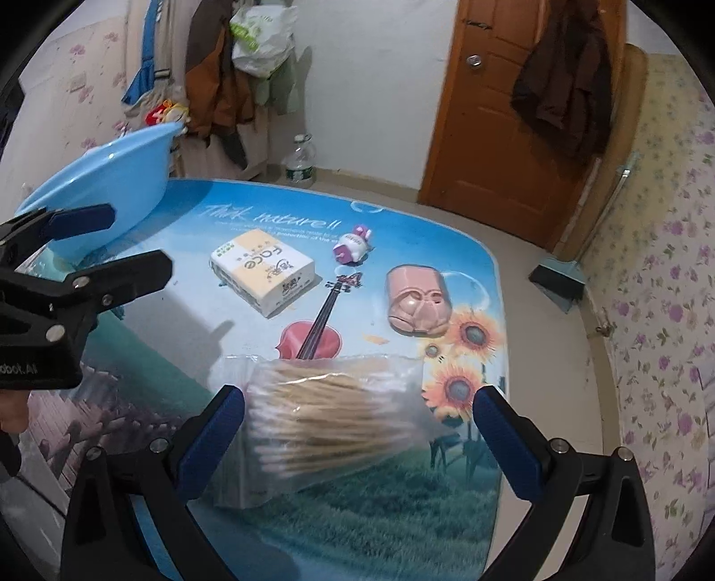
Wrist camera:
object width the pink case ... 3.7 cm
